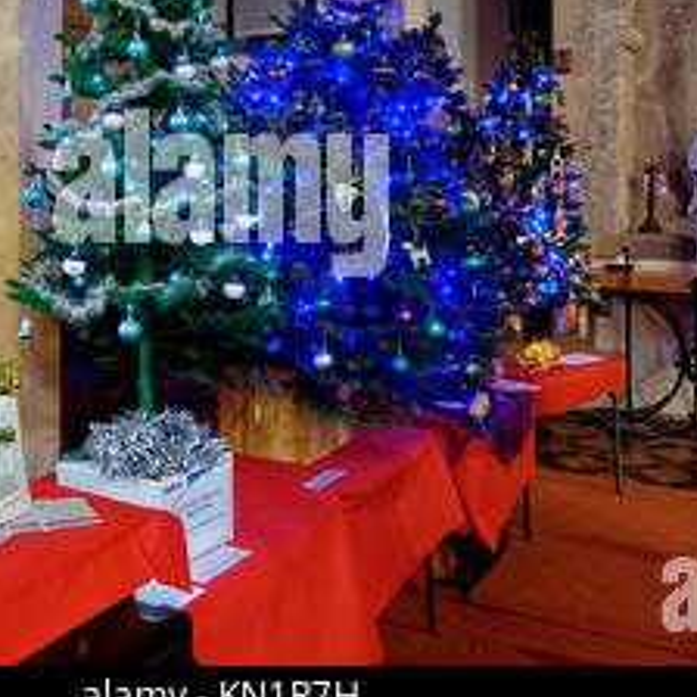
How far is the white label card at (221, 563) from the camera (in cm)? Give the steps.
Edges: (191, 581), (246, 548)
Physical span ≈ 14.7 cm
Apparent span = sqrt((246 - 191)^2 + (581 - 548)^2) = 64 px
Focal length ≈ 940 px
Distance = focal length * physical span / apparent span = 940 * 14.7 / 64 = 215.9 cm
